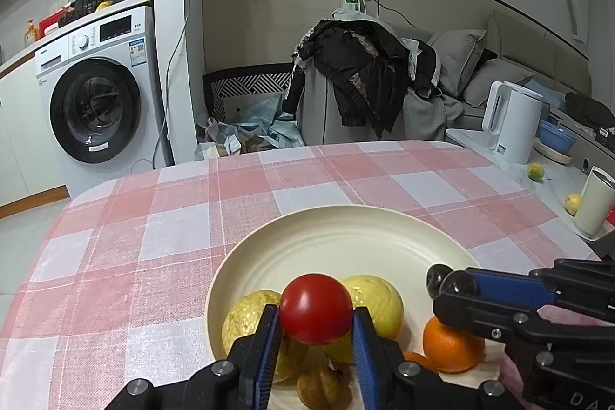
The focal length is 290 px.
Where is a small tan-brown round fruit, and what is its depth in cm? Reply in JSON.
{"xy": [319, 383], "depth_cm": 13.0}
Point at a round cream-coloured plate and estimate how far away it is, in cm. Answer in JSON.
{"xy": [340, 243], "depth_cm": 23.8}
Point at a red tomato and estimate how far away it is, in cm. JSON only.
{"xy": [314, 304], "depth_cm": 10.7}
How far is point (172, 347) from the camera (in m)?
0.17
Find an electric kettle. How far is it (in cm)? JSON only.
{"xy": [513, 106], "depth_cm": 59.1}
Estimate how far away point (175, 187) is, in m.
0.32
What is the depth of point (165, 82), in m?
0.93
